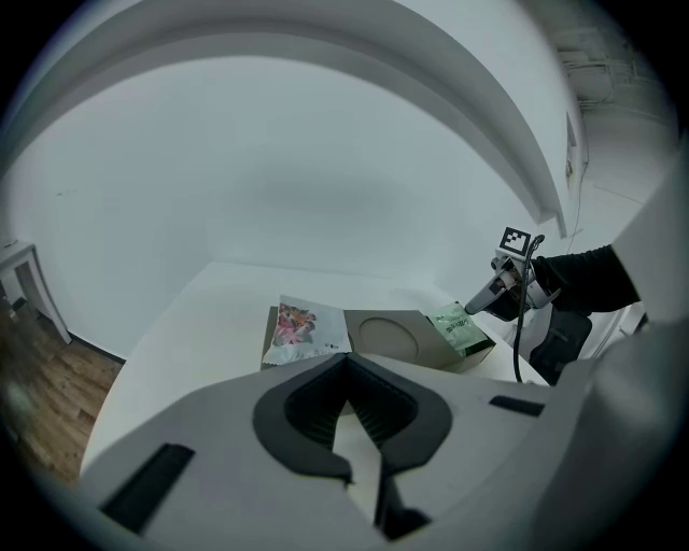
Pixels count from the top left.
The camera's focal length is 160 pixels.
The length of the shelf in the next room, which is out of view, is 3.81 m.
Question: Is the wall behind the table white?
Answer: Yes, the wall behind the table is white.

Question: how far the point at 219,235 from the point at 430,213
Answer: 645 millimeters.

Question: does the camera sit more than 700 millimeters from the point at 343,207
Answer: No.

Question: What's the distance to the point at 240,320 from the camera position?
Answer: 243 millimeters.

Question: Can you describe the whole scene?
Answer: A wide-angle camera looks over a gripper towards a white table against a plain pale wall. On the table, a grey-brown holder with a round recess has a whitish packet with a colourful print on its left and a green packet on its right. A dark-sleeved arm and a device with a black-and-white square marker are at the right, and a wooden floor shows at the lower left.

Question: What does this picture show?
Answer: A fisheye view from a gripper shows a white table with packets resting on a grey-brown box-like holder, while another gripper device reaches in from the right.

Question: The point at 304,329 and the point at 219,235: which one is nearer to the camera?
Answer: The point at 304,329.

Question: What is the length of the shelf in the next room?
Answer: The shelf in the next room is 3.81 m long.

